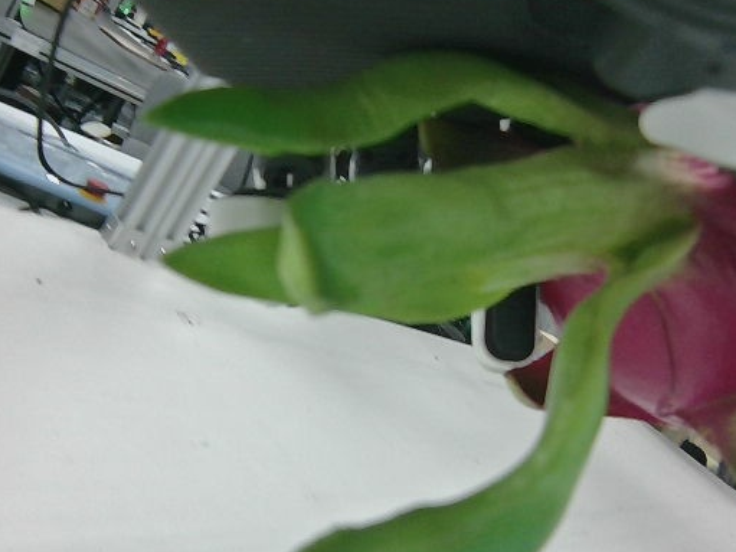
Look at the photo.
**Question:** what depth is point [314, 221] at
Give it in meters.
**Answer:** approximately 0.094 m

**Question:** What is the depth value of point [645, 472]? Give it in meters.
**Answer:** approximately 0.996 m

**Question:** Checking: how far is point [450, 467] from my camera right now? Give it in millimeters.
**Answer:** approximately 588 mm

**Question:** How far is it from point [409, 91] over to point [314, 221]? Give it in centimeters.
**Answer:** approximately 2.2 cm

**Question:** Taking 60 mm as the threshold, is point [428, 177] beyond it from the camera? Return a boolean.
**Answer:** true

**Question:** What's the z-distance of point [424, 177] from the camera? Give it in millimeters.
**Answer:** approximately 96 mm

